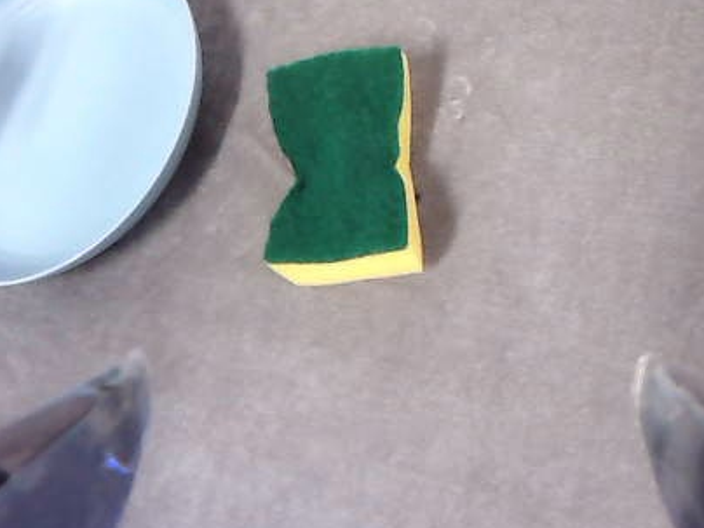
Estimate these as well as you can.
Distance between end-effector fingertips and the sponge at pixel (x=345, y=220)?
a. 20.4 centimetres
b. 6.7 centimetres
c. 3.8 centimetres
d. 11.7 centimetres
a. 20.4 centimetres
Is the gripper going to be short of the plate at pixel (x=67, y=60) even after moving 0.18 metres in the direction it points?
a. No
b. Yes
b. Yes
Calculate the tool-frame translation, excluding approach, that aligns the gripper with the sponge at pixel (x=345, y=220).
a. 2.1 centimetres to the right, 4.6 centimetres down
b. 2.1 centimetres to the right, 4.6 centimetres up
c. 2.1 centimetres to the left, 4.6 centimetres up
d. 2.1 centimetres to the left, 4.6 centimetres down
d. 2.1 centimetres to the left, 4.6 centimetres down
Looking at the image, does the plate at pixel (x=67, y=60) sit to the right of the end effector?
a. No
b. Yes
a. No
